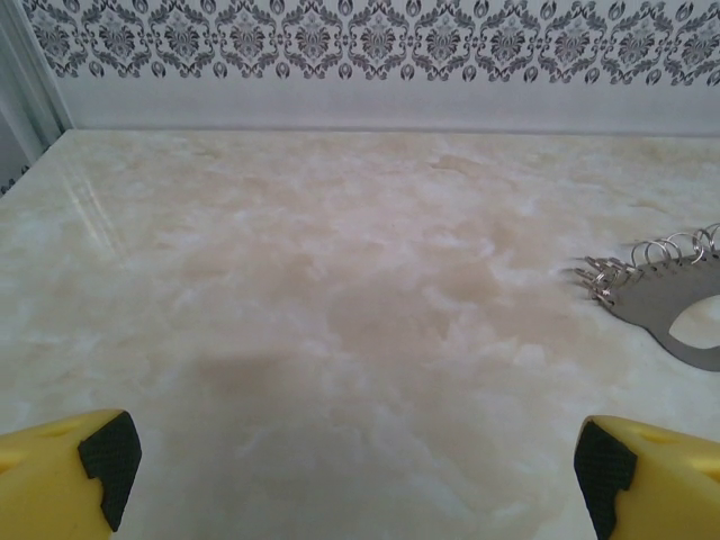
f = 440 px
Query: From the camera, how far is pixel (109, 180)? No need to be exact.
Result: approx. 36 centimeters
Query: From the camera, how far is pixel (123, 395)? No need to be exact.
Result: approx. 22 centimeters
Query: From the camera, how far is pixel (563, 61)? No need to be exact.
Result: approx. 42 centimeters
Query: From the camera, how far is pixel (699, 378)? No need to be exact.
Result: approx. 23 centimeters
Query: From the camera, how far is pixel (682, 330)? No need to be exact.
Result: approx. 26 centimeters
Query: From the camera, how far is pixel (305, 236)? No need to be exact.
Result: approx. 31 centimeters
